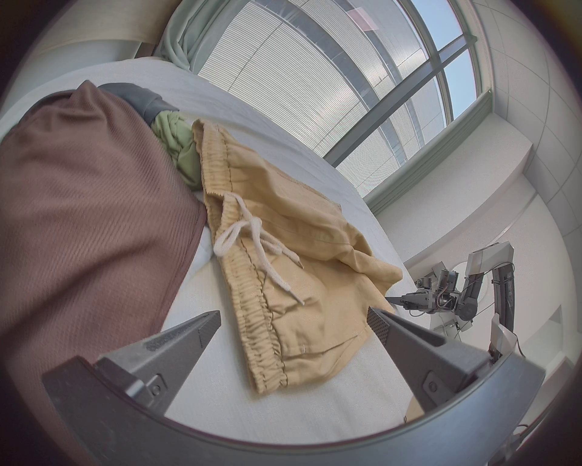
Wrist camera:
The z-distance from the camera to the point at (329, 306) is 0.197m.
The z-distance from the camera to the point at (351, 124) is 1.205m.
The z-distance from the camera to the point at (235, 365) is 0.097m.
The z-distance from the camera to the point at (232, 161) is 0.159m.
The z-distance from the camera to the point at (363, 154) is 1.390m.
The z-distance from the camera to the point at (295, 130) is 1.155m.
